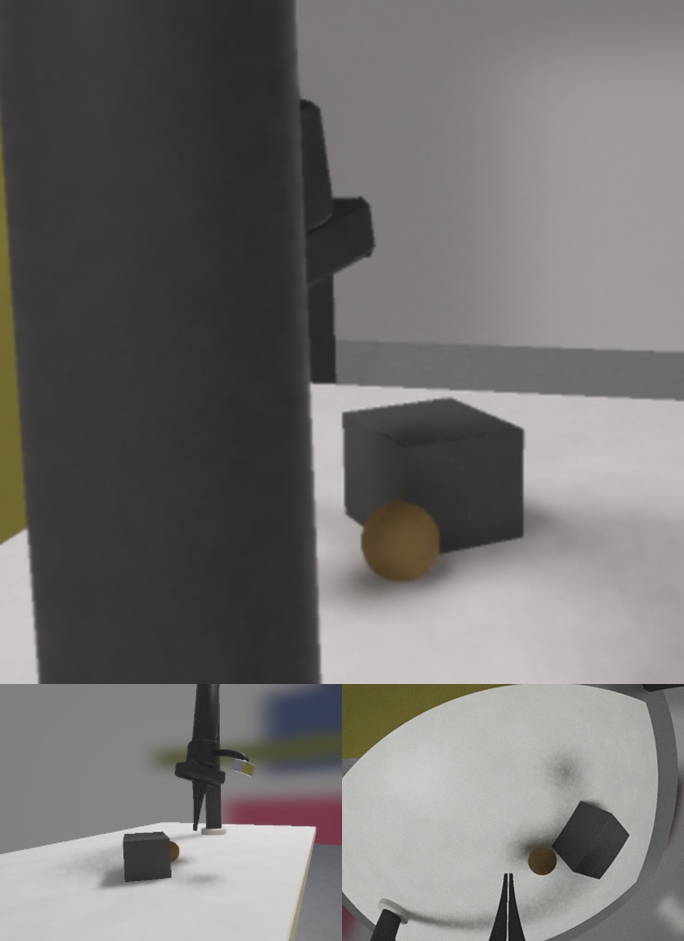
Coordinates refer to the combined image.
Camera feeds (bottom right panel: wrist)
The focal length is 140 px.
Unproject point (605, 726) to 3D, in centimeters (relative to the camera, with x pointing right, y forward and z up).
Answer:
(16.2, 17.1, 15.0)

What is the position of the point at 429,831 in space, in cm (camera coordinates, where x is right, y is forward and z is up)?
(-11.5, 16.8, -2.6)

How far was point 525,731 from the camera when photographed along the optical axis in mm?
155

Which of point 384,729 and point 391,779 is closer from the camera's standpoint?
point 391,779

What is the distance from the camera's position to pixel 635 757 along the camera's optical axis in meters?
0.20

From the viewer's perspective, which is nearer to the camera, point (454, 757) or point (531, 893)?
point (454, 757)

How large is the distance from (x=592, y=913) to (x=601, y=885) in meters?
0.19

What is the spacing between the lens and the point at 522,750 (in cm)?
16.2

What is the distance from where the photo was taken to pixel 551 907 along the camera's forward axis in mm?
280

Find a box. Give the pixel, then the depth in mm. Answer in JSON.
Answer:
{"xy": [590, 841], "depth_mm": 151}

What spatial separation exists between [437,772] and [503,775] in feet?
0.27

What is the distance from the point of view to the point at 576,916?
0.34 meters

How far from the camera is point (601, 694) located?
0.15 m

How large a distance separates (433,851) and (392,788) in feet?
0.36

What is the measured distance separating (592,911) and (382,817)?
0.64 m

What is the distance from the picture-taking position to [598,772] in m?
0.19

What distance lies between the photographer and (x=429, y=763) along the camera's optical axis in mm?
143

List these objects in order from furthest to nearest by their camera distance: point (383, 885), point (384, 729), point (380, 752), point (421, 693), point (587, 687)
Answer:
point (384, 729), point (421, 693), point (383, 885), point (587, 687), point (380, 752)

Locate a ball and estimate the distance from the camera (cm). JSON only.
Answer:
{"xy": [542, 860], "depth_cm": 17.4}
